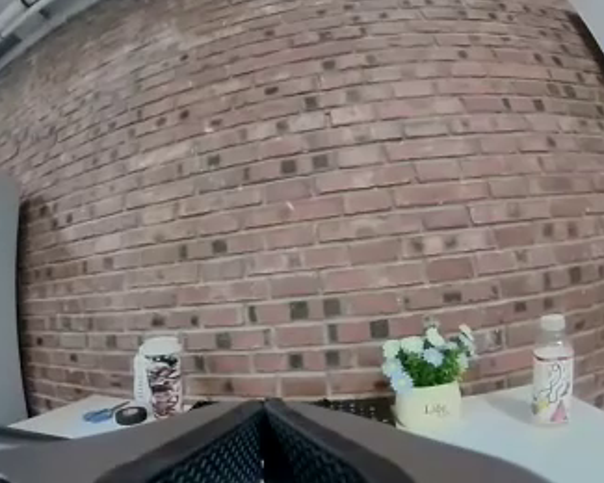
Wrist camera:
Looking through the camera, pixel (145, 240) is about 27.1 in away.
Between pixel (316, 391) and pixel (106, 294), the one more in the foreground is pixel (316, 391).
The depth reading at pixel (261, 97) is 28.3 in.
